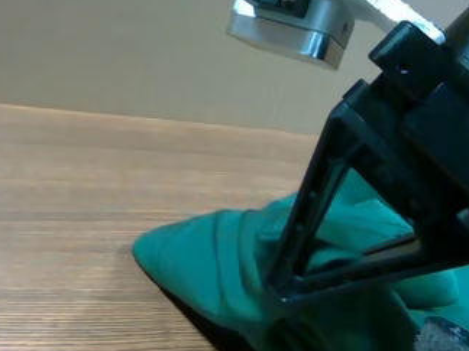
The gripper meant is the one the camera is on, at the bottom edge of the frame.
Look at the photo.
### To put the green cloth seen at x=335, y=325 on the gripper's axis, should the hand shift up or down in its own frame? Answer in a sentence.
Move down.

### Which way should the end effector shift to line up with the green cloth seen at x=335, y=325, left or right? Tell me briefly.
From what I can see, right.

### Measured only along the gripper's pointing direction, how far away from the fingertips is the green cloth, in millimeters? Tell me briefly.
Approx. 100 mm.

